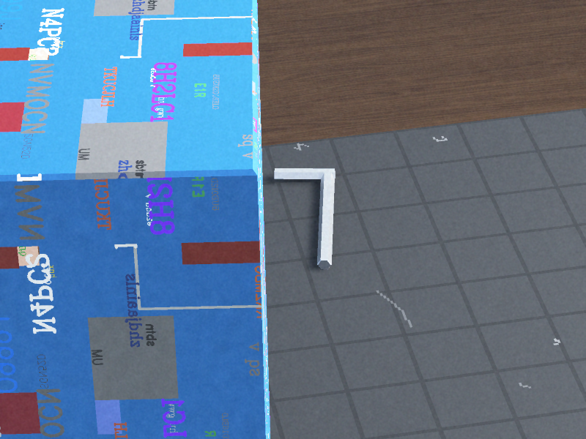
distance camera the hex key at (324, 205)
27 inches

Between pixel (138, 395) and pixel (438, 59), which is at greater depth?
pixel (438, 59)

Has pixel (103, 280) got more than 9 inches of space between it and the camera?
yes

